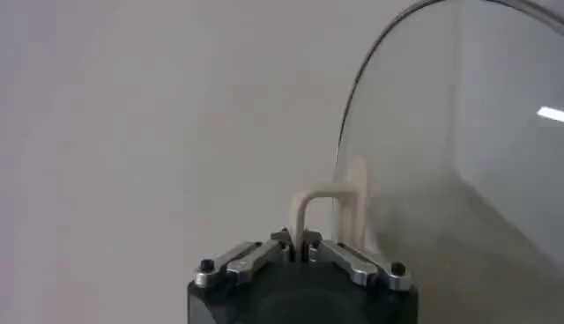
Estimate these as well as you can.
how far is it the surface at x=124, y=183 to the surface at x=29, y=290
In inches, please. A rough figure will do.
12

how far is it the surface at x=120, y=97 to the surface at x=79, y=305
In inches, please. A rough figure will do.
17

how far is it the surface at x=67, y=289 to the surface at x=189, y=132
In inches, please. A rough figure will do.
16

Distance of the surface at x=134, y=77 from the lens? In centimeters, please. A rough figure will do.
53

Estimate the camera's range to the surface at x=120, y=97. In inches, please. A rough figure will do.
21

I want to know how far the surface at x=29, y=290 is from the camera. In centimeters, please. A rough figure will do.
58

